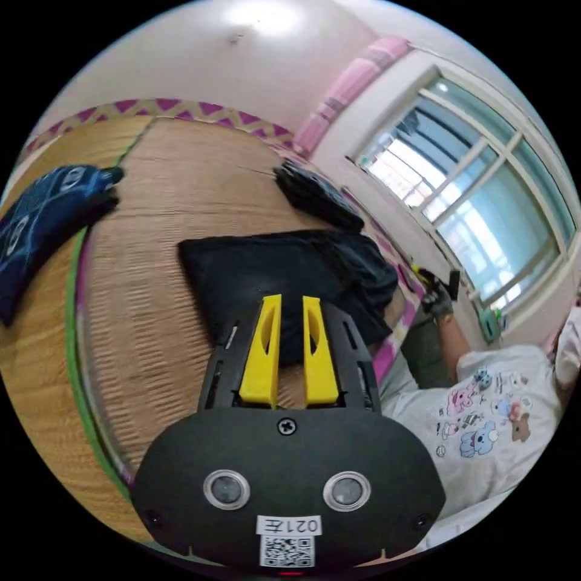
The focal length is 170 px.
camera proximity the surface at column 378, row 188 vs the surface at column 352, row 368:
the surface at column 352, row 368
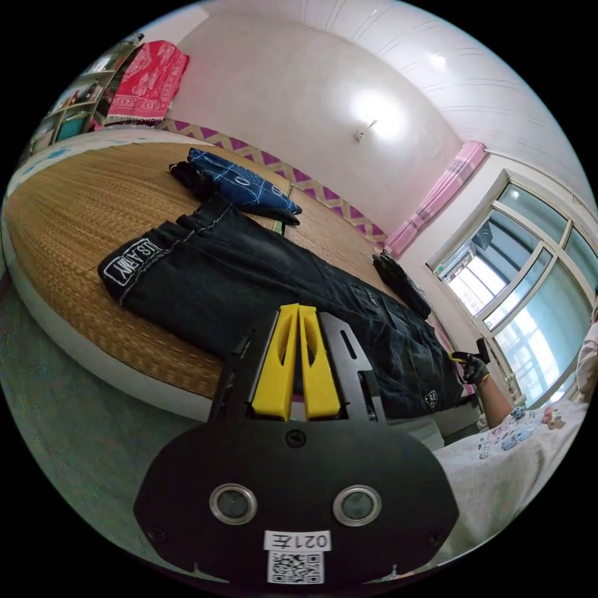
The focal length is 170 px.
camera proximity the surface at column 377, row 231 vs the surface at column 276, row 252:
the surface at column 276, row 252
